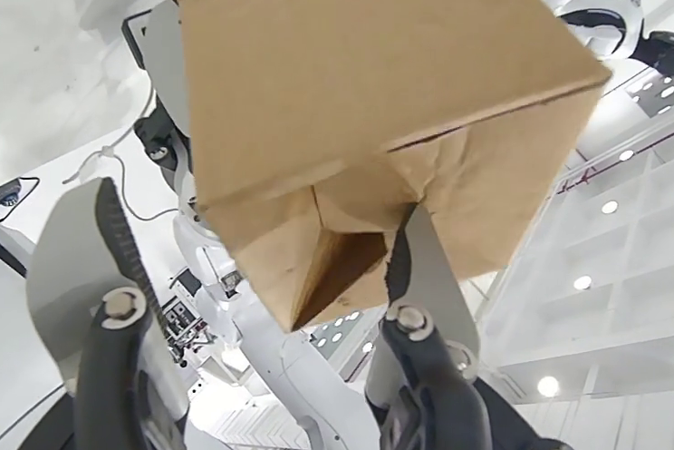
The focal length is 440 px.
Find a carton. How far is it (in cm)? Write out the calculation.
Location: (380, 89)
Opposite edges: (190, 125), (580, 44)
Size in the image = √((580 − 190)² + (125 − 44)²) = 398 px
Real size ≈ 9.6 cm
Depth = focal length × real size ÷ size in the image = 440 × 9.6 ÷ 398 = 10.6 cm
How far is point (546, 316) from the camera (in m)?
6.61
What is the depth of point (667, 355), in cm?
493.0
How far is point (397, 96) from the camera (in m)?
0.10
